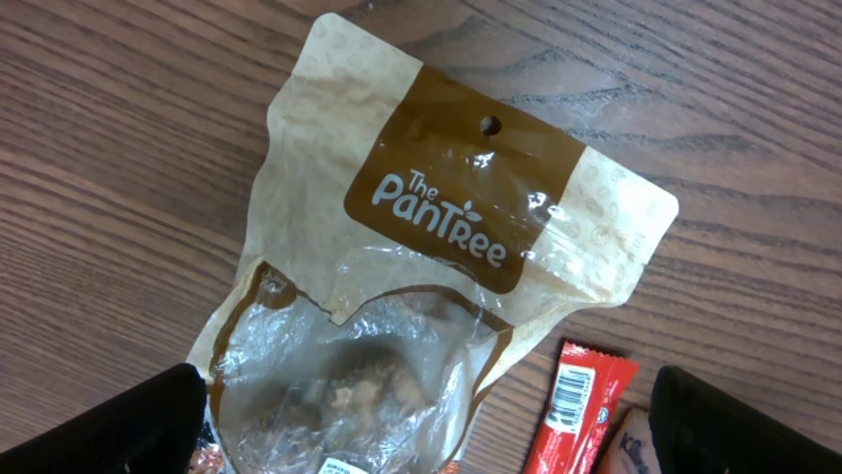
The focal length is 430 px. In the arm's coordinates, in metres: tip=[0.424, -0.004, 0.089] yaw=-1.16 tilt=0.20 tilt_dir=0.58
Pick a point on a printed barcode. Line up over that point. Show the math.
Printed barcode: at (574, 379)
Where the gripper would land: (426, 282)
Error right in the image ≈ 0.066 m
Error up in the image ≈ -0.052 m
Image right, in the arm's axes = (cos(yaw), sin(yaw)) = (cos(-1.16), sin(-1.16)) = (0.399, -0.917)
Image up, in the arm's axes = (-sin(yaw), cos(yaw)) = (0.917, 0.399)
Move = error right × image right + error up × image up = 0.066 × (0.399, -0.917) + (-0.052) × (0.917, 0.399) = (-0.021, -0.081) m
New position = tip + move = (0.424, -0.004) + (-0.021, -0.081) = (0.403, -0.085) m
Length of the move = √((-0.021)² + (-0.081)²) = 0.084 m
Lined up already (within 0.02 m)? 0.084 ≥ 0.02, so no
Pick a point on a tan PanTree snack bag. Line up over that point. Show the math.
Tan PanTree snack bag: at (449, 228)
Where the gripper would land: (426, 282)
Error right in the image ≈ 0.008 m
Error up in the image ≈ 0.021 m
Image right, in the arm's axes = (cos(yaw), sin(yaw)) = (cos(-1.16), sin(-1.16)) = (0.399, -0.917)
Image up, in the arm's axes = (-sin(yaw), cos(yaw)) = (0.917, 0.399)
Move = error right × image right + error up × image up = 0.008 × (0.399, -0.917) + 0.021 × (0.917, 0.399) = (0.022, 0.001) m
New position = tip + move = (0.424, -0.004) + (0.022, 0.001) = (0.446, -0.003) m
Length of the move = √(0.022² + 0.001²) = 0.022 m
Lined up already (within 0.02 m)? 0.022 ≥ 0.02, so no
